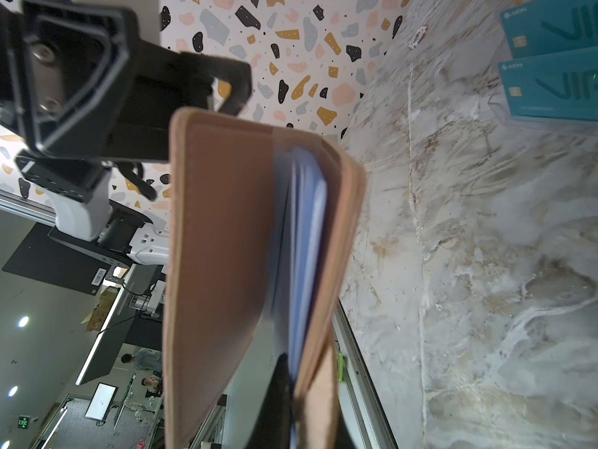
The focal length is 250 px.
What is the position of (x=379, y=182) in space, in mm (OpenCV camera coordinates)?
(130, -64, 406)

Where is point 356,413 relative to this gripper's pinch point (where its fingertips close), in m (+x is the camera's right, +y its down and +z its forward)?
(0.064, 0.147, 0.187)

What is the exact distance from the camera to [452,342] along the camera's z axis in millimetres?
214

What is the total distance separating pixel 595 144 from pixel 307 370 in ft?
0.81

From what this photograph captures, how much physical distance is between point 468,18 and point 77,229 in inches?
24.60

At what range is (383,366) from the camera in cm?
27.1

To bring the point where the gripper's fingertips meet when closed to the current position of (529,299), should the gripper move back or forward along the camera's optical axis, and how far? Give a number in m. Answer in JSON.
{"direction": "forward", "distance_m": 0.082}

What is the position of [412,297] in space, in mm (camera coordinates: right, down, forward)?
(121, 73, 268)

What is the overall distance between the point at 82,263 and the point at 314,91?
85.7cm

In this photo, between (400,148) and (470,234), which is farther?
(400,148)

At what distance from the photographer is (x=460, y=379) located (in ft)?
0.65

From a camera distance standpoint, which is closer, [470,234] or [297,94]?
[470,234]

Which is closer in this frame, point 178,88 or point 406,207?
point 178,88

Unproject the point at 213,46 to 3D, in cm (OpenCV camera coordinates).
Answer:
(-20.2, -39.7, 59.7)

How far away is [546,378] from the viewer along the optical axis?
15.5cm

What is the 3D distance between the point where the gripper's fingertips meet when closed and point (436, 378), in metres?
0.18

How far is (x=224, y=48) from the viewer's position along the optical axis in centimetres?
60.2

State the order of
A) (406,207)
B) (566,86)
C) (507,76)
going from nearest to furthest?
1. (566,86)
2. (507,76)
3. (406,207)

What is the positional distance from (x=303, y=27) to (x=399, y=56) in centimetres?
24.7

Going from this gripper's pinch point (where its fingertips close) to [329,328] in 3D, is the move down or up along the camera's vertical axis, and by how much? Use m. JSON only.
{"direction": "up", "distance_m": 0.020}

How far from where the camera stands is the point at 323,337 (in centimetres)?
7.6

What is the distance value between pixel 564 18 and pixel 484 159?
108 mm

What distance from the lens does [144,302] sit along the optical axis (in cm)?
83.0

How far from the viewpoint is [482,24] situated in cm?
32.0

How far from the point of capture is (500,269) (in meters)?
0.20

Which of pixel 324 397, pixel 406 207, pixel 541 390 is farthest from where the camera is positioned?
pixel 406 207

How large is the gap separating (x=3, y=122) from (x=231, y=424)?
69.5 cm
